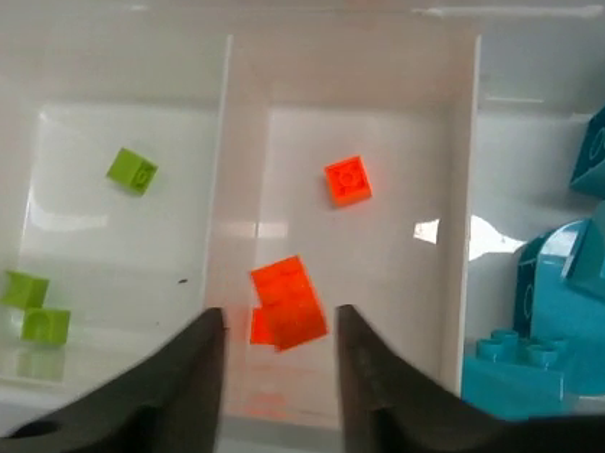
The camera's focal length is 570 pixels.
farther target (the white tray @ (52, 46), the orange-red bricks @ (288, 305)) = white tray
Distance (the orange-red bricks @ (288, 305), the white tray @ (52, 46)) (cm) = 15
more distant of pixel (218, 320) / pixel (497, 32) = pixel (497, 32)
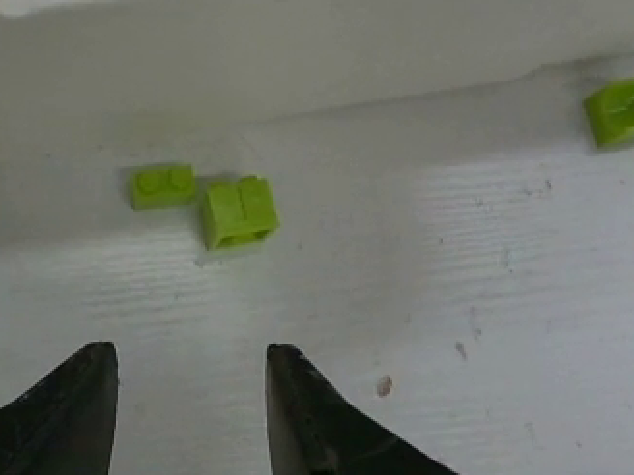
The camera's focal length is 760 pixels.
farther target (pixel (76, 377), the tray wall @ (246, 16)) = tray wall @ (246, 16)
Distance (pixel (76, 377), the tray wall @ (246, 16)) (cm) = 7
